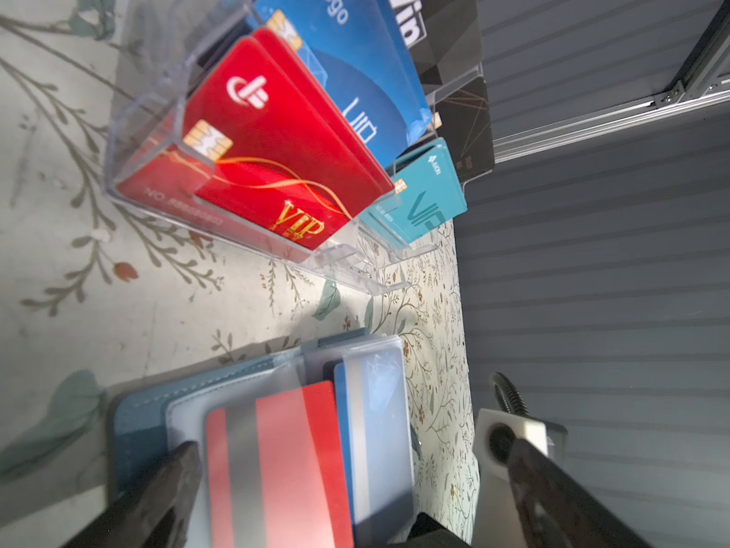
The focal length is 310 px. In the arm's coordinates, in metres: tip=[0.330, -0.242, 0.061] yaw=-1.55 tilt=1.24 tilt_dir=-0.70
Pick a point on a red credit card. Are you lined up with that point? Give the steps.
Red credit card: pixel (279, 500)
Going straight down, the gripper lands at: (251, 450)
Offset right in the image ≈ 0.014 m
Offset up in the image ≈ -0.017 m
Image right, in the arm's axes = (cos(yaw), sin(yaw)) = (cos(-1.55), sin(-1.55)) = (0.021, -1.000)
Image up, in the arm's axes = (-sin(yaw), cos(yaw)) = (1.000, 0.021)
Move = offset right * image right + offset up * image up = 0.014 * (0.021, -1.000) + (-0.017) * (1.000, 0.021) = (-0.017, -0.014) m
Goal = tip + move = (0.330, -0.242) + (-0.017, -0.014) = (0.313, -0.256) m
Length of the move = sqrt((-0.017)^2 + (-0.014)^2) = 0.022 m
Lined up (within 0.02 m)? 0.022 >= 0.02, so no
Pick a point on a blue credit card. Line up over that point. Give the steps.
Blue credit card: pixel (353, 53)
Going straight down, the gripper lands at: (251, 450)
Offset right in the image ≈ -0.030 m, after correcting for the viewing angle (in raw pixels, the point is right of the landing spot)
Offset up in the image ≈ 0.111 m
Image right, in the arm's axes = (cos(yaw), sin(yaw)) = (cos(-1.55), sin(-1.55)) = (0.021, -1.000)
Image up, in the arm's axes = (-sin(yaw), cos(yaw)) = (1.000, 0.021)
Move = offset right * image right + offset up * image up = -0.030 * (0.021, -1.000) + 0.111 * (1.000, 0.021) = (0.110, 0.032) m
Goal = tip + move = (0.330, -0.242) + (0.110, 0.032) = (0.440, -0.210) m
Length of the move = sqrt(0.110^2 + 0.032^2) = 0.115 m
Lined up before moving (within 0.02 m)? 0.115 >= 0.02, so no
